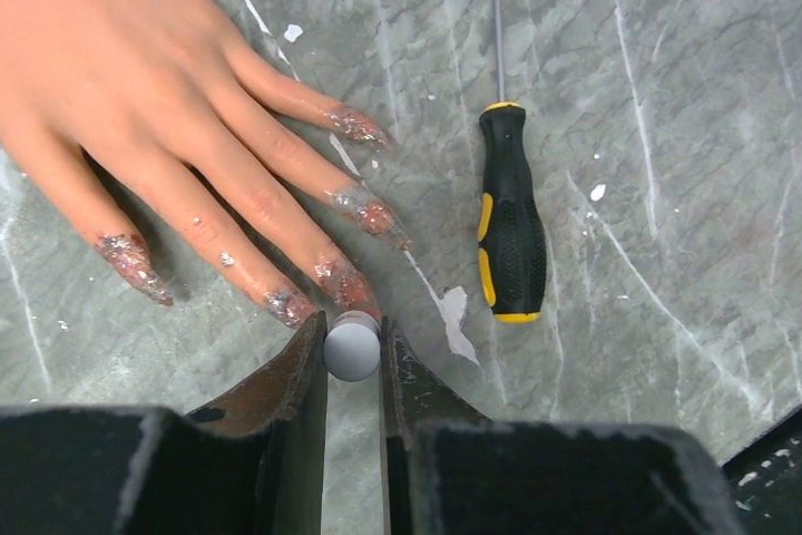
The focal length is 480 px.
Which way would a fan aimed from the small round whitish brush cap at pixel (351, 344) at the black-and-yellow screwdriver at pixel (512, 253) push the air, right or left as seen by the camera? Right
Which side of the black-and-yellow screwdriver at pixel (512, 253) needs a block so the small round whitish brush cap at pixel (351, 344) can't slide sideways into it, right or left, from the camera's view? Left
